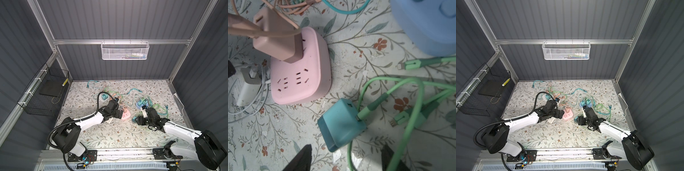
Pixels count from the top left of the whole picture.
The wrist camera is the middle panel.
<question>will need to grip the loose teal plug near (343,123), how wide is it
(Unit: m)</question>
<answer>Maybe 0.047m.</answer>
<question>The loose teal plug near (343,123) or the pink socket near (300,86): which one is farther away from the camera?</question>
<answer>I'd go with the pink socket.</answer>
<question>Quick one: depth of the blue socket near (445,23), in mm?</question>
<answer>Approximately 85mm.</answer>
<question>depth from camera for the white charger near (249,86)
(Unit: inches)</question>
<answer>I'd estimate 7.8in.</answer>
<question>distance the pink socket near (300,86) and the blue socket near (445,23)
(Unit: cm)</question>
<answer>The distance is about 15.8cm.</answer>
